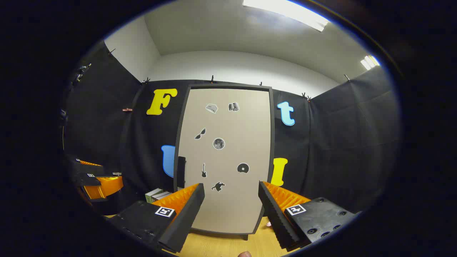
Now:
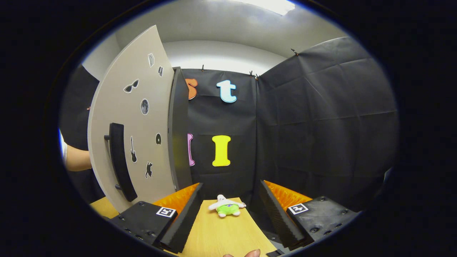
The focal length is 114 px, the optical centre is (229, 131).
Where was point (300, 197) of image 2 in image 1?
on the gripper
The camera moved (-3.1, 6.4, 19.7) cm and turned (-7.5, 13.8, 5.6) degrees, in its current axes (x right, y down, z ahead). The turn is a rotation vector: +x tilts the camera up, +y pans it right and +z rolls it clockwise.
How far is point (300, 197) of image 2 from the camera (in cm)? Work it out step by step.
Match in image 1: it moves with the camera, so can't triangulate
Depth ~ 7.8 cm
